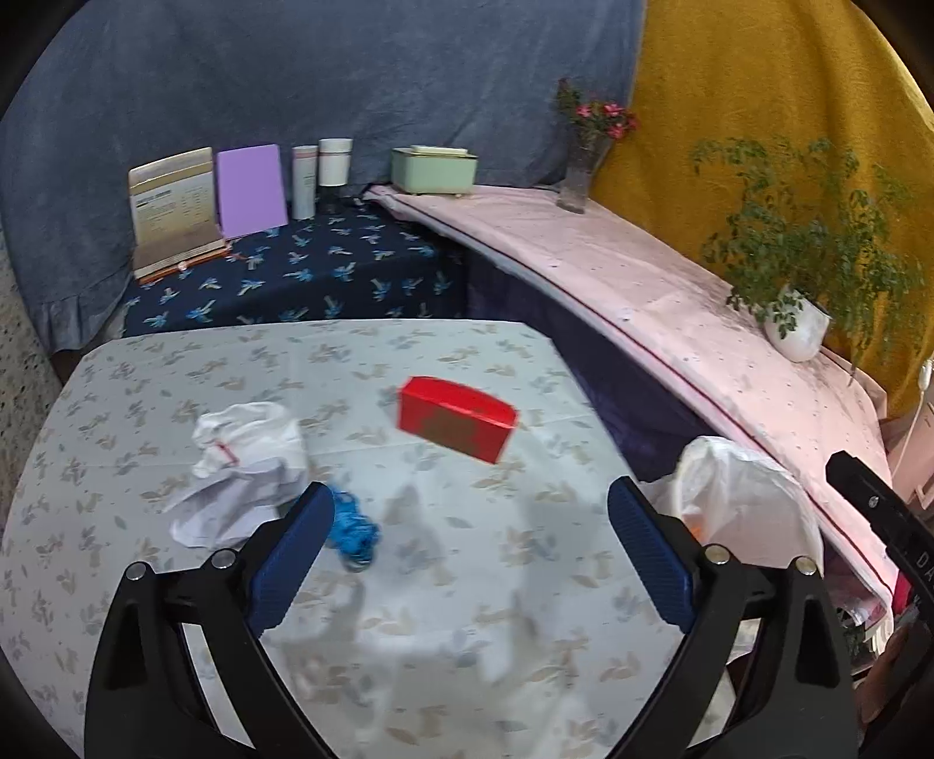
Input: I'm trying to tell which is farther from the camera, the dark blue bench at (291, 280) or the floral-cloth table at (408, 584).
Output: I'd go with the dark blue bench.
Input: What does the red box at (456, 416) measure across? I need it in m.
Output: Somewhere near 0.053 metres.
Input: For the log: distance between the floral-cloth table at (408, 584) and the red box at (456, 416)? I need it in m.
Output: Roughly 0.126 metres in a straight line.
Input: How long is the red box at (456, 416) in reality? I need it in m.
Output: Around 0.090 metres long.
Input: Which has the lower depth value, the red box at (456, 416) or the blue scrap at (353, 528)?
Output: The blue scrap.
